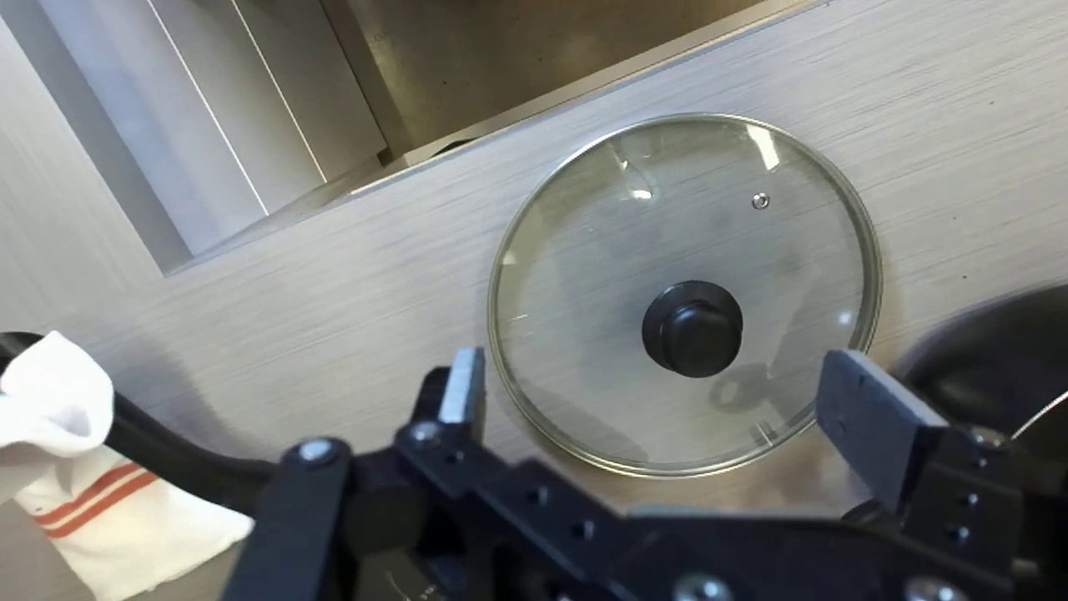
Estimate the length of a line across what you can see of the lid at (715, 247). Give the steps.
Real span: about 25.1 cm
Endpoints: (569, 450), (794, 138)
Apparent span = sqrt((794 - 569)^2 + (450 - 138)^2) = 385 px
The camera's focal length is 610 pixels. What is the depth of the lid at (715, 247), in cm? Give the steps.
Distance = focal length * real span / apparent span = 610 * 25.1 / 385 = 39.8 cm
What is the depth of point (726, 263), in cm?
39.2
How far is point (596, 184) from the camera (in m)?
0.38
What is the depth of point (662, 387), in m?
0.42
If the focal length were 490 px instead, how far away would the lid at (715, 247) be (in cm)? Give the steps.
Distance = focal length * real span / apparent span = 490 * 25.1 / 385 = 31.9 cm
